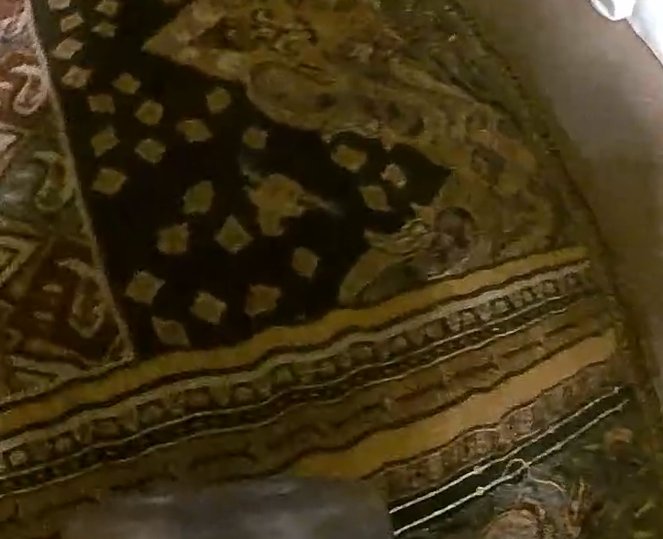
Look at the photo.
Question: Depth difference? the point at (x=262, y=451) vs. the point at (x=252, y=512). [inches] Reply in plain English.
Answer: Something like 2.2 inches.

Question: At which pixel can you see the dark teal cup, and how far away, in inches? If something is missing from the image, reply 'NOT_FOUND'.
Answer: NOT_FOUND

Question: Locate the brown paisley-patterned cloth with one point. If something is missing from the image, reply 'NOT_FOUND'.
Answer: (x=77, y=273)

